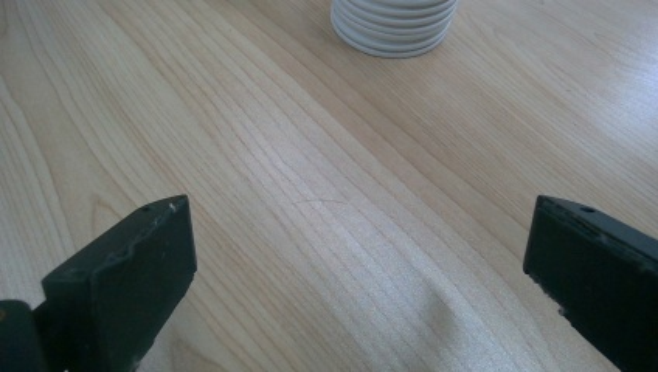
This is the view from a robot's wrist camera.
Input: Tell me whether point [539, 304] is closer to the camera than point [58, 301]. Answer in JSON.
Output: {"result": false}
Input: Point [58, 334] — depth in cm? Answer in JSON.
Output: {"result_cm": 5.5}
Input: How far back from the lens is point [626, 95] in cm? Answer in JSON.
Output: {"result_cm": 18.3}
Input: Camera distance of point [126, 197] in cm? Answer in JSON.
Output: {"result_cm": 14.7}
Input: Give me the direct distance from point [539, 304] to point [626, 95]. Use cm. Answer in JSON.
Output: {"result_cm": 13.7}
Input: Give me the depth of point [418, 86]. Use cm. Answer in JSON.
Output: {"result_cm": 18.3}
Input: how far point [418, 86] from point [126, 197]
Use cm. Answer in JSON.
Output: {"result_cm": 15.4}
